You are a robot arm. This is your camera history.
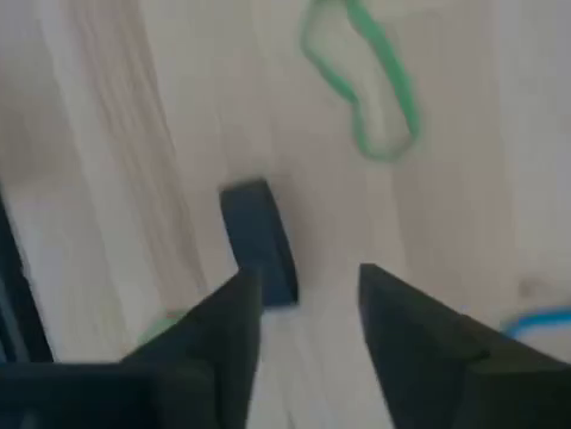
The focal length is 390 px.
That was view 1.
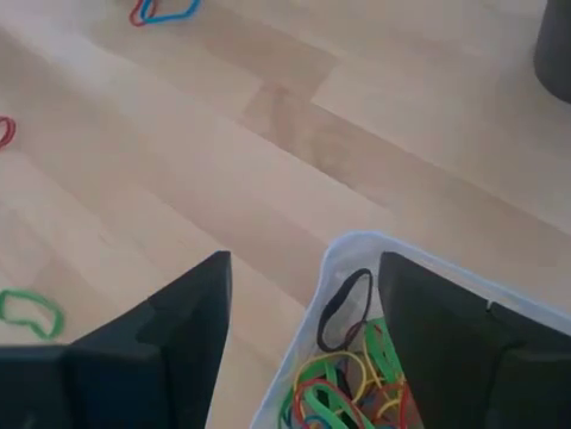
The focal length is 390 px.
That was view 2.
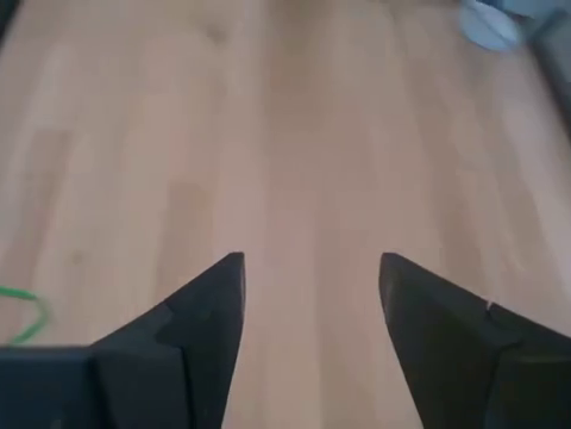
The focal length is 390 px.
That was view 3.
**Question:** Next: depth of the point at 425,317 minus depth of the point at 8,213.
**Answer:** -8.8 inches.

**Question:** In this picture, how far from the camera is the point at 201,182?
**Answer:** 14.3 inches.

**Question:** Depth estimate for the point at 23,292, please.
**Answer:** 11.1 inches.

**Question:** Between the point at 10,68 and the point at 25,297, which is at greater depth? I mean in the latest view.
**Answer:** The point at 10,68.

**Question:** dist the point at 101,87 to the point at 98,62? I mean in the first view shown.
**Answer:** 0.4 inches.

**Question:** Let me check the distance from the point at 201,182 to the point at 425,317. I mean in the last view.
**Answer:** 12.1 inches.

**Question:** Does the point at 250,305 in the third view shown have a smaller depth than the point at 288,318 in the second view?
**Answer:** No.

